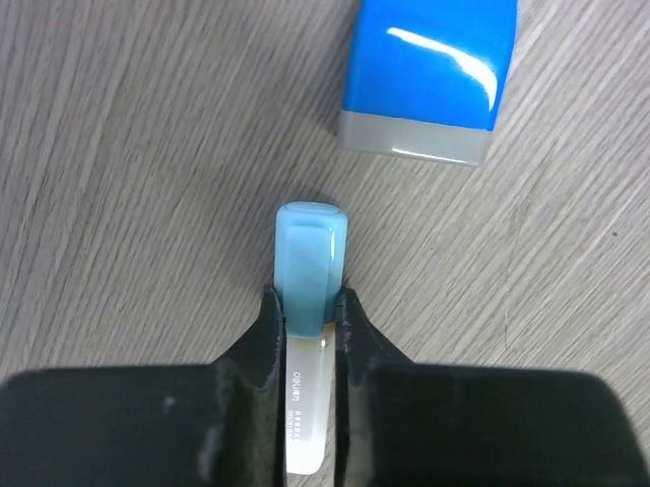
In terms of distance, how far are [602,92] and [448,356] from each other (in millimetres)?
109

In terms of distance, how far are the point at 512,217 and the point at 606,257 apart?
41 mm

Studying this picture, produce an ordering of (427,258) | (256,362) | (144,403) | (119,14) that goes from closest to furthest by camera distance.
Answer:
1. (144,403)
2. (256,362)
3. (119,14)
4. (427,258)

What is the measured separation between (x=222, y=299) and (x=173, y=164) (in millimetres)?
53

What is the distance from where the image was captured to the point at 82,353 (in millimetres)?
162

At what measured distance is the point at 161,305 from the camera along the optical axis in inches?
6.07

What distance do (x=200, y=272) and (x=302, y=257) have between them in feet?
0.15

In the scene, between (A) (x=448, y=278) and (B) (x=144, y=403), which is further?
(A) (x=448, y=278)

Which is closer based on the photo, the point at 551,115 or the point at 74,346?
the point at 551,115

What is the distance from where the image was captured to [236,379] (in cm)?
3.6

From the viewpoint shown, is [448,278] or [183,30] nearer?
[183,30]

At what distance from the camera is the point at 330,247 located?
12.3cm

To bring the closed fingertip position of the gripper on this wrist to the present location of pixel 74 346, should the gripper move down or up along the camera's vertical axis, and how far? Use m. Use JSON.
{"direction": "down", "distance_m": 0.023}

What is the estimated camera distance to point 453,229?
143mm

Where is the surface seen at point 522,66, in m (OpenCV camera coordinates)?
(0.061, -0.056, 0.122)

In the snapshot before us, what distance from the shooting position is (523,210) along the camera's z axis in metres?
0.14

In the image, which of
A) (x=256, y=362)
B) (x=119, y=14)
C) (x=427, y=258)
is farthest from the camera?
(x=427, y=258)

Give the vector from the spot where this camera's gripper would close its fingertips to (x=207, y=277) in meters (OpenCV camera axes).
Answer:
(-0.041, -0.006, 0.000)

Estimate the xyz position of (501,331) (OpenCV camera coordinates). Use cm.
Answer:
(7.0, 3.4, 15.9)

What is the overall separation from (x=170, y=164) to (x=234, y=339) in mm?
72

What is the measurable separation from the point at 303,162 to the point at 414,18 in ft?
0.18

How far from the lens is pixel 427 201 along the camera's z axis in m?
0.14

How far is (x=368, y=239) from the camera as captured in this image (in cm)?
14.4

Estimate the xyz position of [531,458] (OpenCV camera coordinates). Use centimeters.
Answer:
(1.6, 1.6, 3.0)

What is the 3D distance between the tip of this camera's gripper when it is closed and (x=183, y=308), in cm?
5.3

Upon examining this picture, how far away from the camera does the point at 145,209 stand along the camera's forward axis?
0.14 metres

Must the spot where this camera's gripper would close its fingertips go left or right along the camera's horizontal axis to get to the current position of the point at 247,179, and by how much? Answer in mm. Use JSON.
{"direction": "left", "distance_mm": 23}
